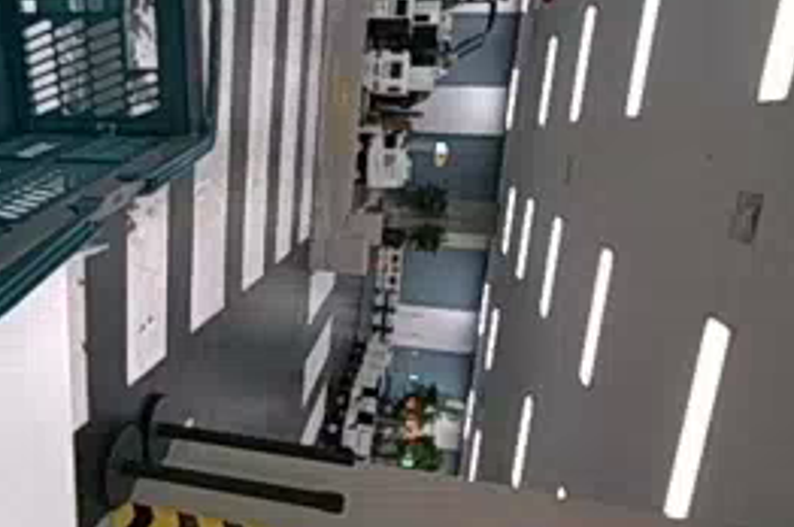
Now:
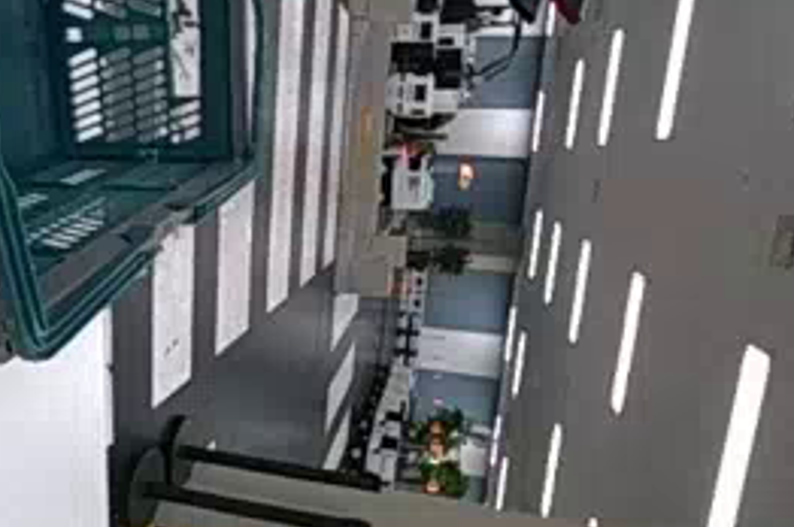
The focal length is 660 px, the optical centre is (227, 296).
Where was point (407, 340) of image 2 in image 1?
[383, 317]
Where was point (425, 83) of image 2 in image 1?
[401, 60]
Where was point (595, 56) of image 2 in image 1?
[568, 33]
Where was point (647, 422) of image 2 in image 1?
[613, 394]
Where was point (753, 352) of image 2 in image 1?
[714, 326]
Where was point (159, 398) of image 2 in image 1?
[134, 375]
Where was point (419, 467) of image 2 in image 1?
[395, 442]
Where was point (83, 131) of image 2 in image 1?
[39, 104]
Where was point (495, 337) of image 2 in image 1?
[470, 314]
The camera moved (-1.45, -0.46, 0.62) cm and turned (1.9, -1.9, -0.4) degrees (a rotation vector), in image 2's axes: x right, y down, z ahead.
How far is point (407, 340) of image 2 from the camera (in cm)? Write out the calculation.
In image 1: (383, 317)
Lens distortion: small
Corrected for the turn = (383, 317) rotated by (-1.9, 1.9, 0.4) degrees = (406, 340)
Shift in x = 406 - 407 = -1 px, too small to triangulate
Depth by eye ≈ 1390.1 cm
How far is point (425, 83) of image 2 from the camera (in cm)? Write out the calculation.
In image 1: (401, 60)
Lens distortion: small
Corrected for the turn = (401, 60) rotated by (-1.9, 1.9, 0.4) degrees = (424, 84)
Shift in x = 424 - 425 = -1 px, too small to triangulate
Depth by eye ≈ 841.2 cm
